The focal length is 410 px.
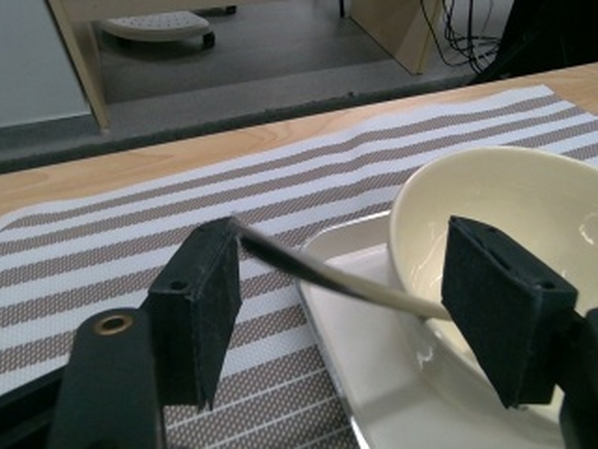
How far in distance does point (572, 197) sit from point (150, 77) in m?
1.521

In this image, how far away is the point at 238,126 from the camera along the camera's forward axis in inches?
50.82

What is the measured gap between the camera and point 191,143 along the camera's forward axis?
313 millimetres

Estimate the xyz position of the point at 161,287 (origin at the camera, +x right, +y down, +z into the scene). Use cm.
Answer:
(-2.4, 1.1, 7.2)

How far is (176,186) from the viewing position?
0.258 m

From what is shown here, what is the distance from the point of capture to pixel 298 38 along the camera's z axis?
5.576 feet

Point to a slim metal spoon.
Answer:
(344, 277)

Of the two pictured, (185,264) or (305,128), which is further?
(305,128)

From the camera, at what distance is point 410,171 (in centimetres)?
26.9

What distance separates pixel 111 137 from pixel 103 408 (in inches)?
51.98

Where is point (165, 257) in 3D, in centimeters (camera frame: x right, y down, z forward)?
(-7.1, 1.7, 21.5)

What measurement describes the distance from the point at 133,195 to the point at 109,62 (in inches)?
59.54

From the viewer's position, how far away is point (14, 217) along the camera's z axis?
0.776 feet

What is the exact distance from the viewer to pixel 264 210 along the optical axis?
0.240 meters

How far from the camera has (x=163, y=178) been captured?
268 millimetres

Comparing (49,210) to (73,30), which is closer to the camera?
(49,210)

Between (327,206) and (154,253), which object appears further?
(327,206)

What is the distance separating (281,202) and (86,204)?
119mm
